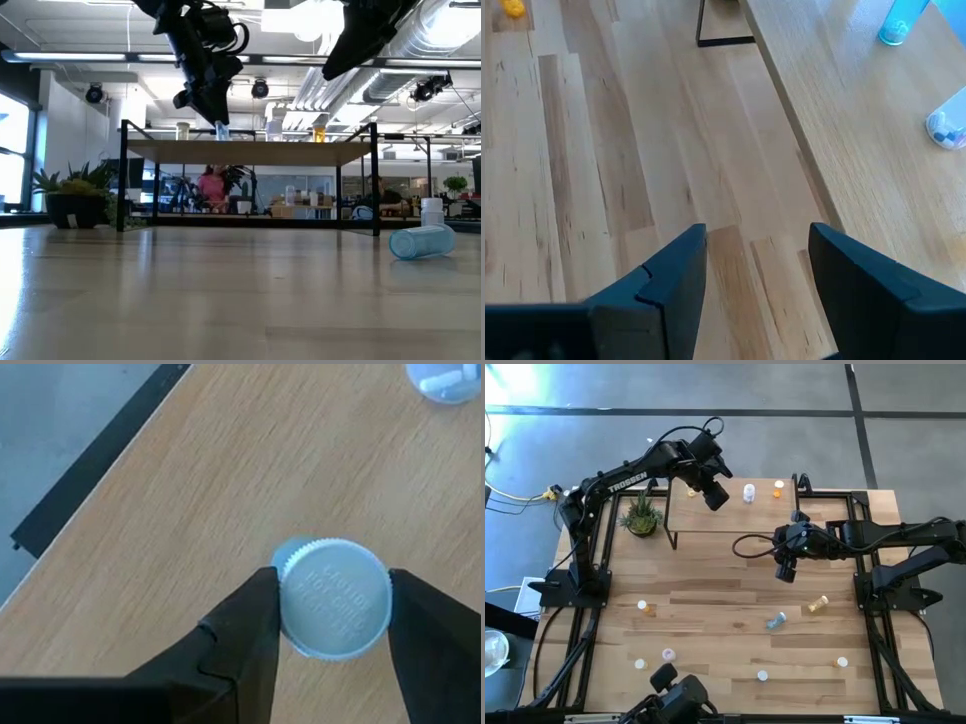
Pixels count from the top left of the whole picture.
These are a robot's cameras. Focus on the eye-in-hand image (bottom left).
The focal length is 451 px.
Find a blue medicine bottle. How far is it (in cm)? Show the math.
Location: (332, 604)
Opposite edges: (331, 537), (331, 659)
Size in the image = 659 - 537 = 122 px
Actual size ≈ 2.6 cm
Distance = focal length × actual size / size in the image = 451 × 2.6 / 122 = 9.6 cm
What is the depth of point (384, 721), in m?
0.15
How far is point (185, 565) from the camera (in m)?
0.16
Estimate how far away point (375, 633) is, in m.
0.10
